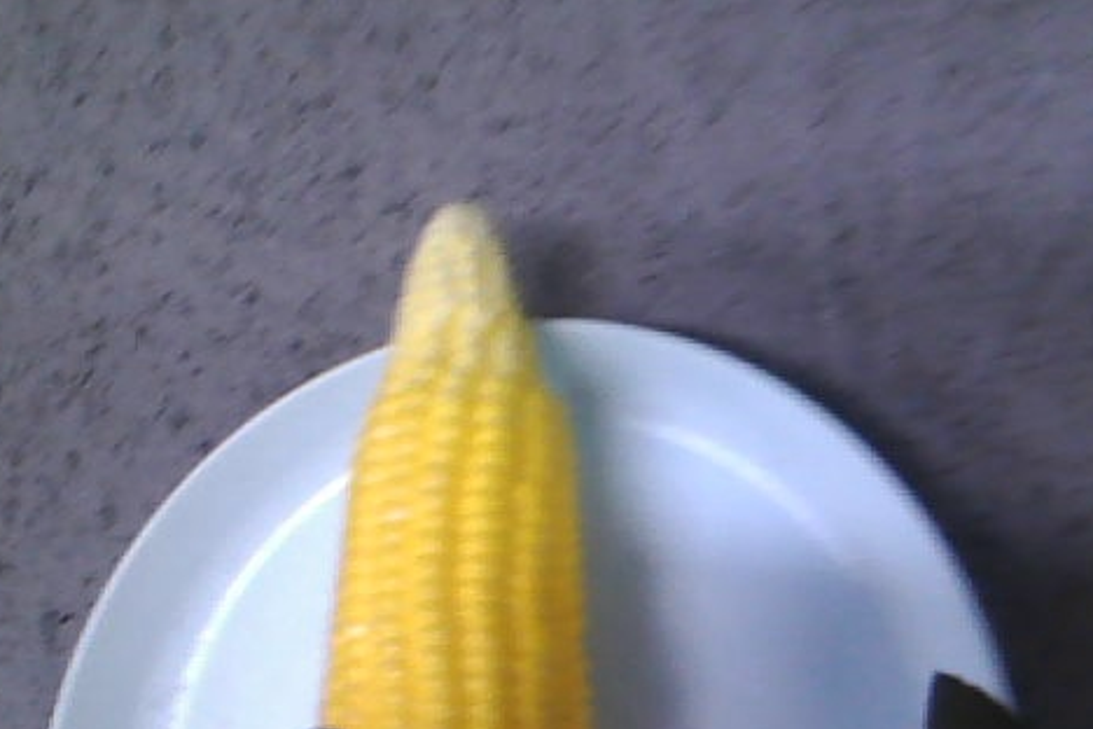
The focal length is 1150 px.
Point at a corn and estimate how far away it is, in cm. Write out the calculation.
Location: (458, 636)
Endpoints: (332, 650), (582, 640)
Apparent size = sqrt((582 - 332)**2 + (650 - 640)**2) = 250 px
True size ~ 4.0 cm
Distance = focal length * true size / apparent size = 1150 * 4.0 / 250 = 18.4 cm
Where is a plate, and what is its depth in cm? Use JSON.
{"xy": [781, 599], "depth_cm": 21.1}
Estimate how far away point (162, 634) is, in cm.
22.8
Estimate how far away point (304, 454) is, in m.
0.224
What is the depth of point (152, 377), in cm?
24.8
